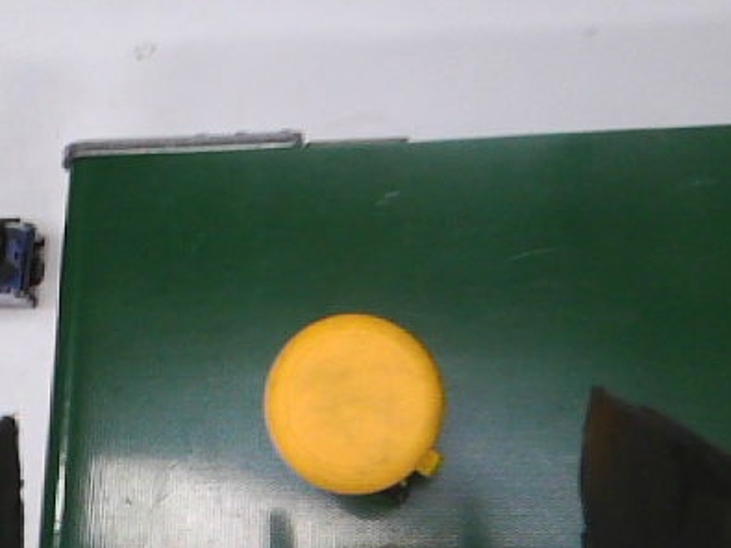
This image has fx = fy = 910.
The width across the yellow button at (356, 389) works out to 0.042 metres.
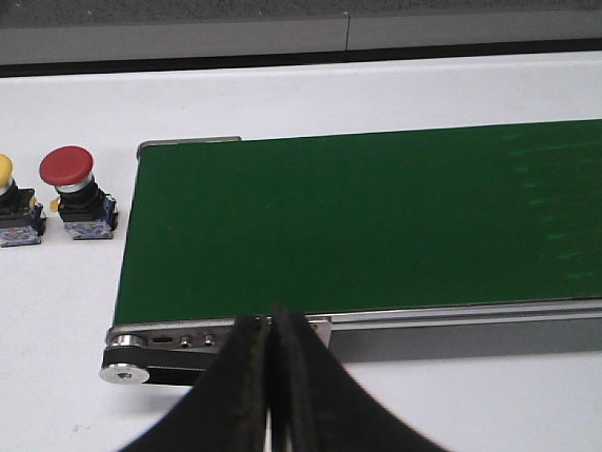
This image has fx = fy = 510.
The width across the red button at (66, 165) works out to 0.037 metres.
